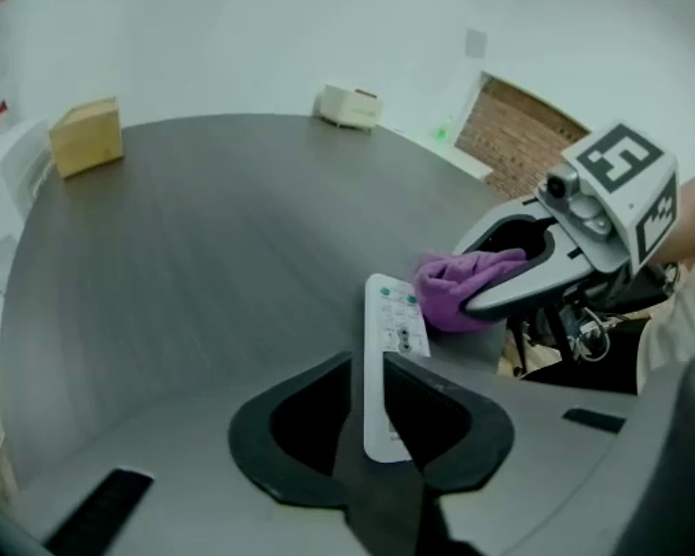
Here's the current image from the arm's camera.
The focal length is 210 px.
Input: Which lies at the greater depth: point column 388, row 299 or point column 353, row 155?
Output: Of point column 388, row 299 and point column 353, row 155, the one with the larger depth is point column 353, row 155.
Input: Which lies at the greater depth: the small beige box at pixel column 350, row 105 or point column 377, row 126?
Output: Of the small beige box at pixel column 350, row 105 and point column 377, row 126, the one with the larger depth is point column 377, row 126.
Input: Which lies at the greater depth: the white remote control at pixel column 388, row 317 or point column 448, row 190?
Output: Of the white remote control at pixel column 388, row 317 and point column 448, row 190, the one with the larger depth is point column 448, row 190.
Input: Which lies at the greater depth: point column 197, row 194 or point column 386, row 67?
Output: Of point column 197, row 194 and point column 386, row 67, the one with the larger depth is point column 386, row 67.
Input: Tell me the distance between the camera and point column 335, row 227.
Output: The scene depth at point column 335, row 227 is 23.7cm.
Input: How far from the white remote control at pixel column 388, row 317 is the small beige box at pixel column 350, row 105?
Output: The distance from the small beige box at pixel column 350, row 105 to the white remote control at pixel column 388, row 317 is 72.1cm.
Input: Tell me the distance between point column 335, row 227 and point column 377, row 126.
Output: Point column 335, row 227 and point column 377, row 126 are 90.9cm apart.
